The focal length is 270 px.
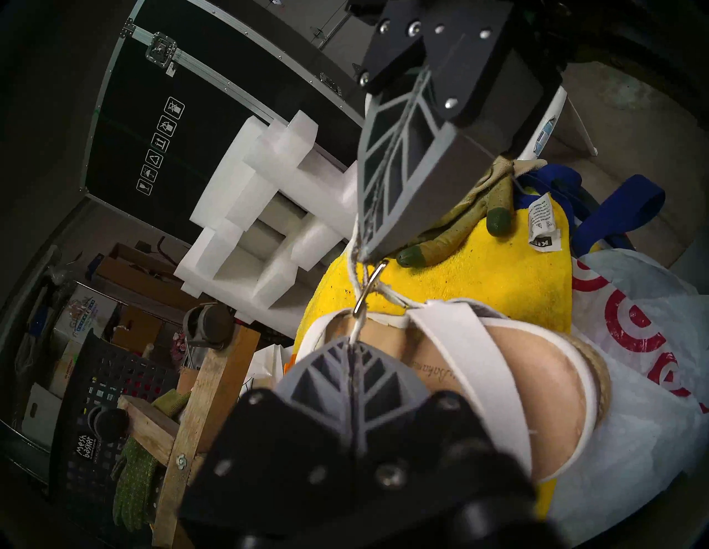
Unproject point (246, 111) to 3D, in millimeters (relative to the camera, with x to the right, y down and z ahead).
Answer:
(-389, -586, 918)

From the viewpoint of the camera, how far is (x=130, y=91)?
2.626ft

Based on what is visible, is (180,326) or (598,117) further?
(180,326)

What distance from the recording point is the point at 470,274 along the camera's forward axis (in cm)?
22.1

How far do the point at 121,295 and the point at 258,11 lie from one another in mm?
2333

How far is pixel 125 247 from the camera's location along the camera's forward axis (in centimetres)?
238.8

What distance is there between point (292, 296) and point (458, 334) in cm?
120.7

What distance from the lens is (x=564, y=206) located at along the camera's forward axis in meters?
0.202

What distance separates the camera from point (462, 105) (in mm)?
65

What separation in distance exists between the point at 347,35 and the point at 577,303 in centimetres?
303.6

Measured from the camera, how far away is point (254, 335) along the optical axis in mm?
326

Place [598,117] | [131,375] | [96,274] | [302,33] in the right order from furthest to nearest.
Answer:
[302,33], [96,274], [598,117], [131,375]

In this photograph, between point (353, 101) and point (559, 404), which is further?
point (353, 101)

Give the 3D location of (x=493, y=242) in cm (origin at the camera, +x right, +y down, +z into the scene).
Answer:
(11.9, -2.5, 22.2)

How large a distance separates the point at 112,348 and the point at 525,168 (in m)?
0.815

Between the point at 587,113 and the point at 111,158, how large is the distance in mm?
2193

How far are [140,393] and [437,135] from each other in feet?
2.415

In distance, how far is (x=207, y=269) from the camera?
1.013 m

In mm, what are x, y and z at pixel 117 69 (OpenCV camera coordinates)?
(-861, -744, 726)

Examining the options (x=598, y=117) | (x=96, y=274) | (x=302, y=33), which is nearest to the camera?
(x=598, y=117)

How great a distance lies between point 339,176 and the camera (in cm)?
95.5

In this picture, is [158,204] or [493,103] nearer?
[493,103]

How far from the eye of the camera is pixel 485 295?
7.87 inches
